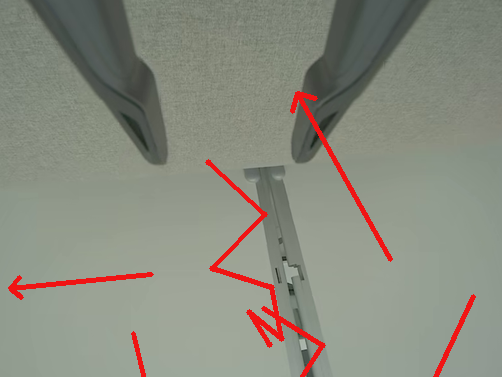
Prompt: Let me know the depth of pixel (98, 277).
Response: roughly 68.6 cm

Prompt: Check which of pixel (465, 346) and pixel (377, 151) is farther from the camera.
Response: pixel (465, 346)

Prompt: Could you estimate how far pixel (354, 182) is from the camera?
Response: roughly 87.0 cm

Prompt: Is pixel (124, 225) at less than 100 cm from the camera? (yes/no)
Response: yes

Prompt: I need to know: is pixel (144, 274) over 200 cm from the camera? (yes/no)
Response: no

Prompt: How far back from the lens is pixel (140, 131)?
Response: roughly 9.2 cm

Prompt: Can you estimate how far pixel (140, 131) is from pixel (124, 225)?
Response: roughly 71.0 cm

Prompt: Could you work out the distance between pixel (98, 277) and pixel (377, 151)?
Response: roughly 62.3 cm

